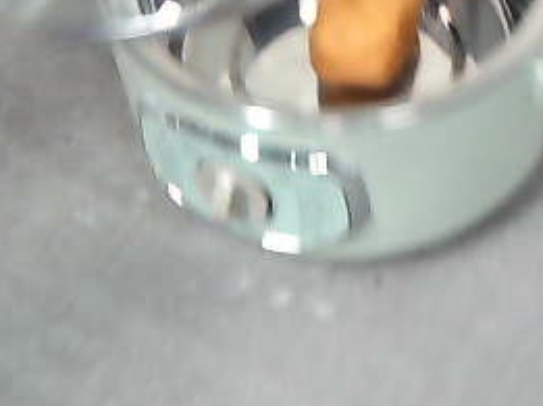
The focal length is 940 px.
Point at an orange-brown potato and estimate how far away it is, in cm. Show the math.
Pixel: (371, 1)
Opposite edges: (319, 14), (416, 29)
Span in pixels = sqrt((416 - 319)^2 + (29 - 14)^2) = 98 px
Actual span: about 5.0 cm
Depth = focal length * actual span / span in pixels = 940 * 5.0 / 98 = 48.0 cm
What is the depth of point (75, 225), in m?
0.546
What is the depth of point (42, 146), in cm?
57.2
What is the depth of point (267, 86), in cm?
57.9
